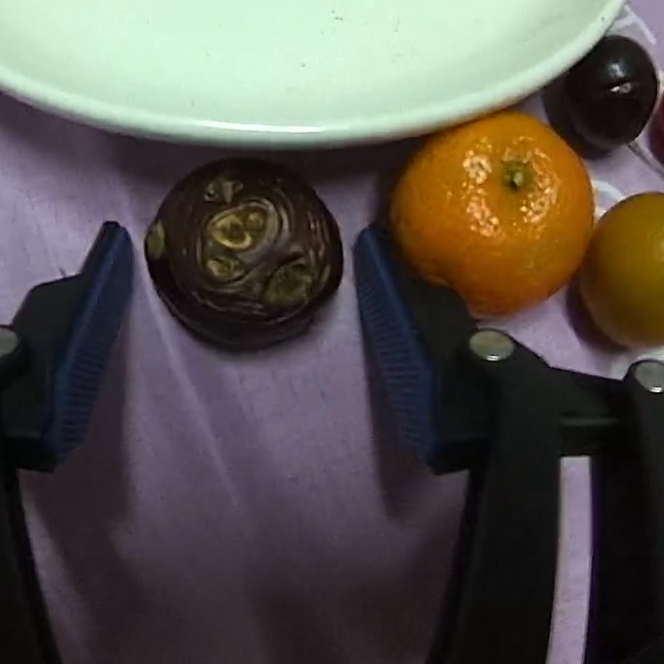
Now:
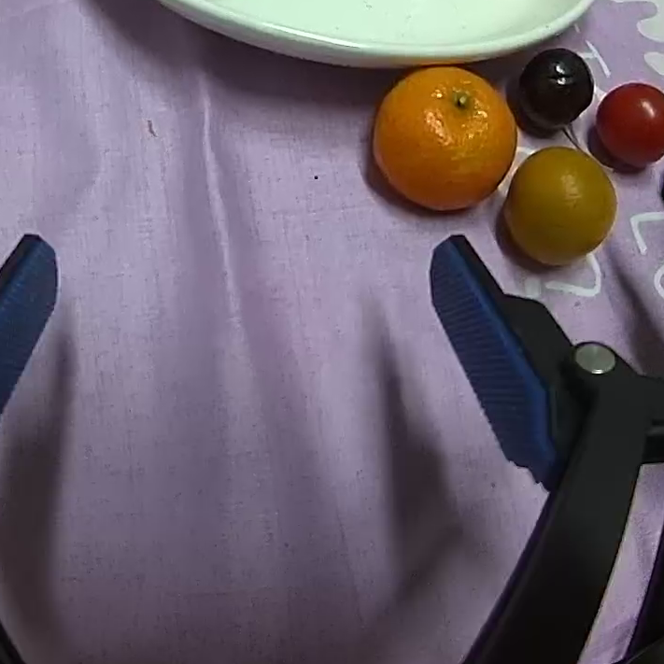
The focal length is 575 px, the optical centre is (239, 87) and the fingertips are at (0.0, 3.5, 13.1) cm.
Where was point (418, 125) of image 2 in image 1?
[460, 235]
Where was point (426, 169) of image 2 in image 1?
[481, 291]
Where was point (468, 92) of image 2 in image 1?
[523, 160]
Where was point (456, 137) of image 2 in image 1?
[517, 236]
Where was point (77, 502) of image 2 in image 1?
out of view
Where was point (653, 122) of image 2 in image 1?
out of view
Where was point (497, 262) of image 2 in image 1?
[572, 356]
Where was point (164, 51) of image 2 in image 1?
[63, 149]
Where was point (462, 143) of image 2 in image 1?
[528, 244]
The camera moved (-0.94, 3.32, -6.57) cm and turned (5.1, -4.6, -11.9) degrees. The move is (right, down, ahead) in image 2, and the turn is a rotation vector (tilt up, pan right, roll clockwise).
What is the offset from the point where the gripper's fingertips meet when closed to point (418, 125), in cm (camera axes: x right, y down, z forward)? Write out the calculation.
In image 1: (460, 235)
Lens distortion: noticeable, but triangulation still works here
With the camera's turn undone = (460, 235) rotated by (-5.1, 4.6, 11.9) degrees = (479, 347)
Shift in y = 347 - 125 = 222 px
Pixels from centre = 347 - 87 = 260 px
Depth = (focal length * move down - pixels from centre * move ahead) / shift = (575 * 3.32 - 260 * (-6.57)) / 222 = (1909 - (-1708.2)) / 222 = 3617.2 / 222 = 16.3 cm
Right of the camera ~ 5.3 cm
Down from the camera ~ 1.1 cm
Offset = (right, down, depth) - fingertips = (5.3, 1.1, 16.3) - (0.0, 3.5, 13.1) = (5.3, -2.4, 3.2) cm
If I closed now, would that point be between the fingertips? no
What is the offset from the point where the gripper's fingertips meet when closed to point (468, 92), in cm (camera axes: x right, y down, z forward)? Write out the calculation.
In image 1: (523, 160)
Lens distortion: noticeable, but triangulation still works here
With the camera's turn undone = (523, 160) rotated by (-5.1, 4.6, 11.9) degrees = (561, 283)
Shift in y = 283 - 92 = 191 px
Pixels from centre = 283 - 87 = 196 px
Depth = (focal length * move down - pixels from centre * move ahead) / shift = (575 * 3.32 - 196 * (-6.57)) / 191 = (1909 - (-1287.72)) / 191 = 3196.72 / 191 = 16.7 cm
Right of the camera ~ 7.1 cm
Down from the camera ~ 0.2 cm
Offset = (right, down, depth) - fingertips = (7.1, 0.2, 16.7) - (0.0, 3.5, 13.1) = (7.1, -3.3, 3.6) cm
If I closed now, would that point be between the fingertips? no
